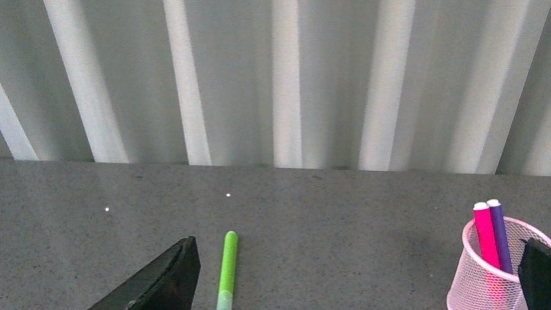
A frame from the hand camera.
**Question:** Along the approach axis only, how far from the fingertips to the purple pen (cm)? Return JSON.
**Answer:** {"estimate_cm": 24.1}

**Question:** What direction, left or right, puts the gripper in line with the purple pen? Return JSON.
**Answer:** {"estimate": "right"}

